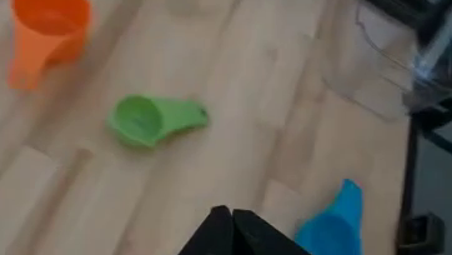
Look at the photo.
From the camera's view, to sweep the orange cup at (49, 1) away from the gripper, do you sweep to the left? -> yes
Would panning the wrist camera slightly right bring the light blue cup at (329, 235) nearer the image centre? -> yes
If the green measuring cup at (146, 118) tows the orange cup at (49, 1) behind it, which way is the pair heading in the image, right or left? -> right
Pushing it toward the image centre, which direction does the green measuring cup at (146, 118) go: right or left? -> right
Coming at the light blue cup at (329, 235) from the side opposite the gripper: is that from the right or left in the image? -> right
